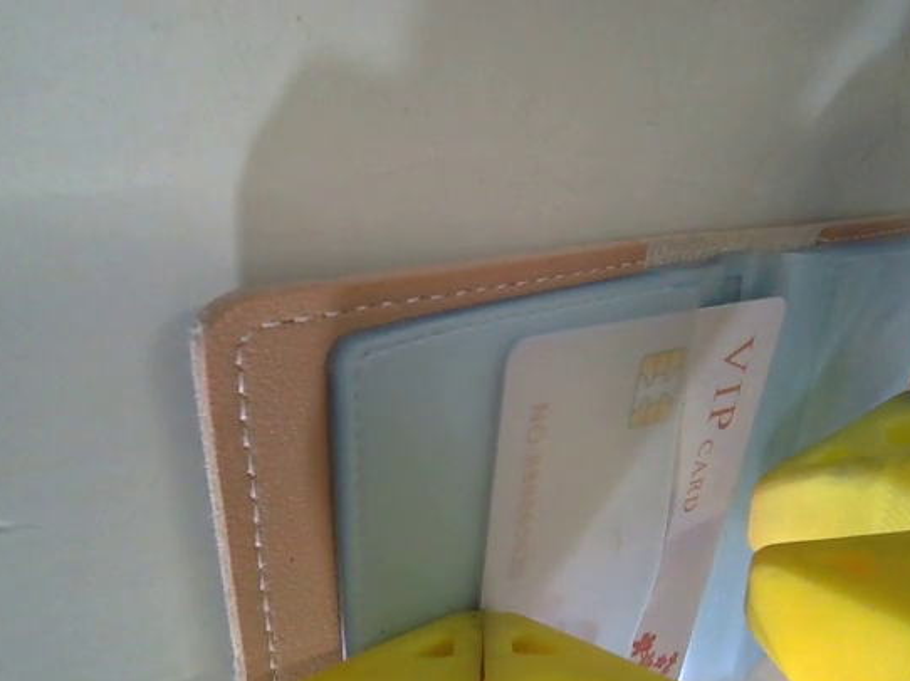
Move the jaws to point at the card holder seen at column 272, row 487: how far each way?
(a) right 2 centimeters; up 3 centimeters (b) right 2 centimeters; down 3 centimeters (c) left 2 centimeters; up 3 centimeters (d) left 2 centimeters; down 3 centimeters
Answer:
(c)
